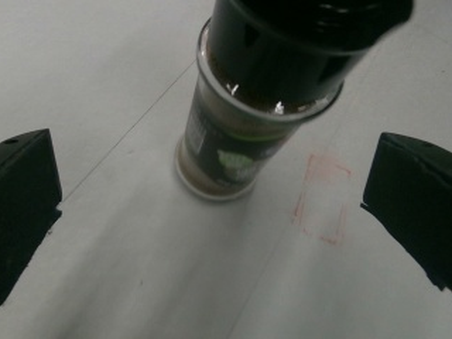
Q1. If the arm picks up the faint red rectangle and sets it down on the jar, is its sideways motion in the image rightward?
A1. No

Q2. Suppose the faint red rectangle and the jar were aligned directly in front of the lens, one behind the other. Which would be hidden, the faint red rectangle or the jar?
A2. The faint red rectangle

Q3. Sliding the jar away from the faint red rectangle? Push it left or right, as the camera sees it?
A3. Left

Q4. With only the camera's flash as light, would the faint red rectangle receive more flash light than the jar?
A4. No

